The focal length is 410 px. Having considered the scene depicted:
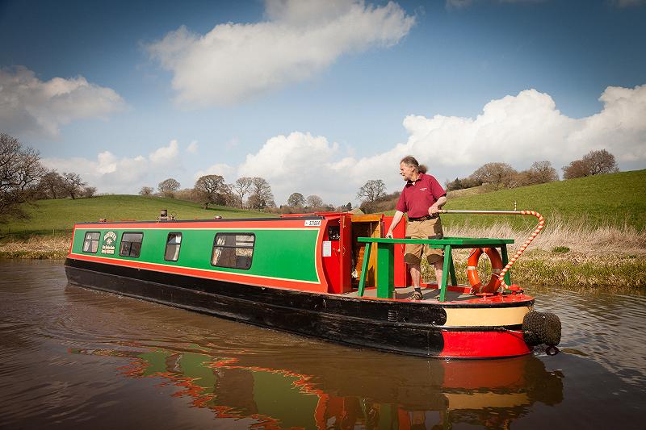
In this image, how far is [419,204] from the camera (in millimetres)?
5816

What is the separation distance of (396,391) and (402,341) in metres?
1.12

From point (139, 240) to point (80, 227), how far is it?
4161 mm

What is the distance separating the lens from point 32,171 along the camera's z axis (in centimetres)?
2877

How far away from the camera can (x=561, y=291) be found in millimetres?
10164

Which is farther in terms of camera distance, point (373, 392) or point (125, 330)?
point (125, 330)

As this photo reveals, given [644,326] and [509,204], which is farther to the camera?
[509,204]

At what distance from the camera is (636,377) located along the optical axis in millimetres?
4703

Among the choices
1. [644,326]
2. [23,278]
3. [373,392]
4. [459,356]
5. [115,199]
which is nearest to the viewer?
[373,392]

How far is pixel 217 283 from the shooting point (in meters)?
7.85

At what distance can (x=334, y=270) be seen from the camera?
639 cm

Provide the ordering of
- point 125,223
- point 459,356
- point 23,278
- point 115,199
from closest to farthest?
point 459,356, point 125,223, point 23,278, point 115,199

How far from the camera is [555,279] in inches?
440

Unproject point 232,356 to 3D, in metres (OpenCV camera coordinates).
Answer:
(-1.26, 1.96, 5.64)

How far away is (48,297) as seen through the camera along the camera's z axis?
10.2m

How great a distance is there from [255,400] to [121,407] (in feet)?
4.35

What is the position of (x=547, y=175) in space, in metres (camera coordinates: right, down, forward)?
(29.40, -5.17, 53.12)

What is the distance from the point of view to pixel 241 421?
376 centimetres

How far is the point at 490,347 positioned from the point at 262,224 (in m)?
4.26

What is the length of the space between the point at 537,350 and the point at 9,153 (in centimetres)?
3361

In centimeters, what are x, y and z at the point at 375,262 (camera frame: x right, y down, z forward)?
(92, 83, 706)

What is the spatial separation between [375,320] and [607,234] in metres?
14.4

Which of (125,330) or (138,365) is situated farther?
(125,330)
